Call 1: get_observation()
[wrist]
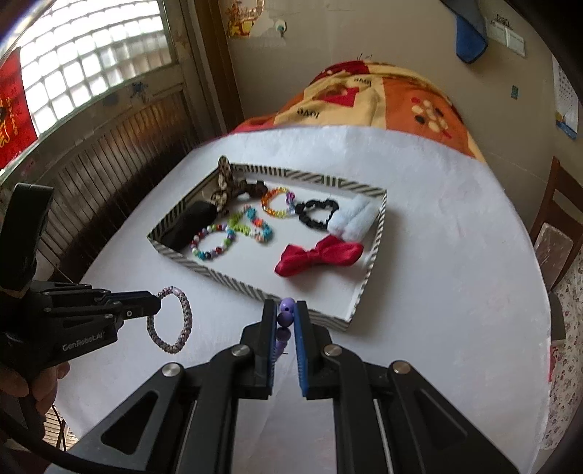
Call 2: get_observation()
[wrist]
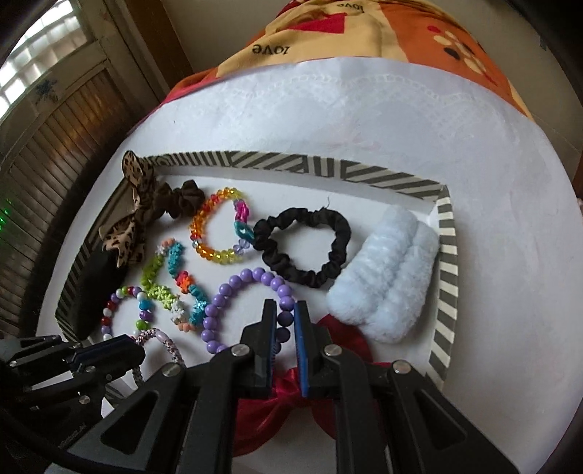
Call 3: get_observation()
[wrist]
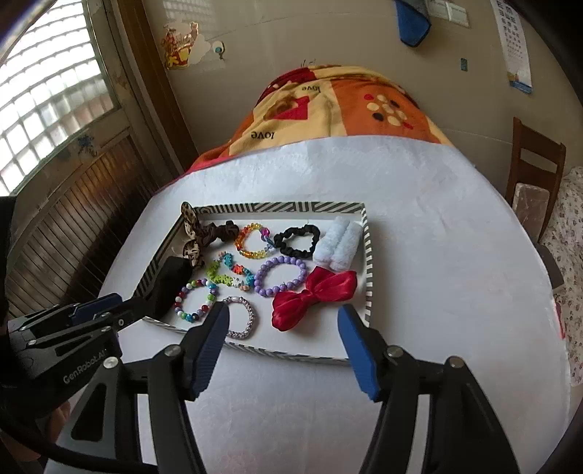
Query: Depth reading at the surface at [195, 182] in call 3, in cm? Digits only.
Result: 45.7
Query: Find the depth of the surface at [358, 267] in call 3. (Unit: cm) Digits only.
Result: 28.4
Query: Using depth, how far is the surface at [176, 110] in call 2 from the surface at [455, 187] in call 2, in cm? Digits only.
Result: 35.7
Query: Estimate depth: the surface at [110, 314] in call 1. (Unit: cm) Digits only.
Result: 11.5
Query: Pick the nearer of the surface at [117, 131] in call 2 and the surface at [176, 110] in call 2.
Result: surface at [176, 110] in call 2
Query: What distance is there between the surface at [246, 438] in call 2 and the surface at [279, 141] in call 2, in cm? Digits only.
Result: 23.0
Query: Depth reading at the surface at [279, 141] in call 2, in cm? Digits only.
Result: 19.6
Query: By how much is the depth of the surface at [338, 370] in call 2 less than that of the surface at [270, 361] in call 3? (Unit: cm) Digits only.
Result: 16.4
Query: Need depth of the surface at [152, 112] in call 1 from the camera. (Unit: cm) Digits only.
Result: 48.1
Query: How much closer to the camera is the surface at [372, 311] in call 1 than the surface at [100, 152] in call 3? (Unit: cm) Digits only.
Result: 17.4
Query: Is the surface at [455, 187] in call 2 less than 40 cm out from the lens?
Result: Yes
